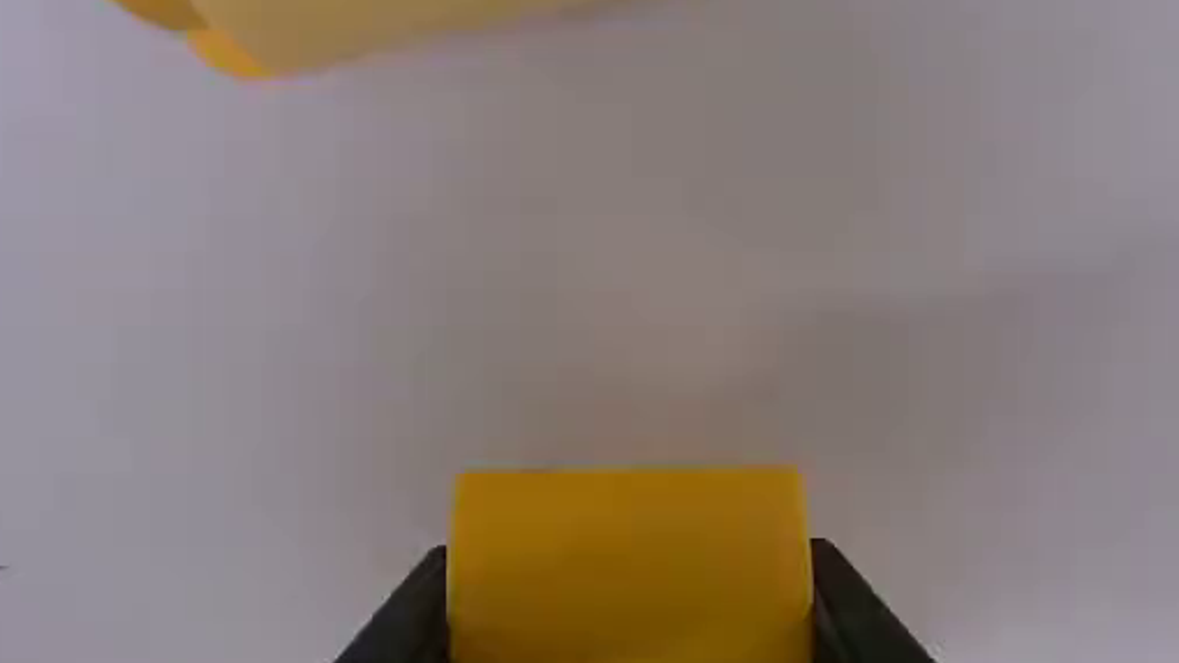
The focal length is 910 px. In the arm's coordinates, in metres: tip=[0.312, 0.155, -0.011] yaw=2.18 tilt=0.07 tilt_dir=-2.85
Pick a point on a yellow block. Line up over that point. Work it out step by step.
Yellow block: pixel (632, 611)
Where the gripper would land: (640, 594)
Error right in the image ≈ -0.001 m
Error up in the image ≈ 0.009 m
Image right, in the arm's axes = (cos(yaw), sin(yaw)) = (cos(2.18), sin(2.18)) = (-0.572, 0.820)
Image up, in the arm's axes = (-sin(yaw), cos(yaw)) = (-0.820, -0.572)
Move = error right × image right + error up × image up = -0.001 × (-0.572, 0.820) + 0.009 × (-0.820, -0.572) = (-0.007, -0.006) m
New position = tip + move = (0.312, 0.155) + (-0.007, -0.006) = (0.305, 0.149) m
Distance to move = √((-0.007)² + (-0.006)²) = 0.009 m
Already lined up (within 0.02 m)? 0.009 < 0.02, so yes
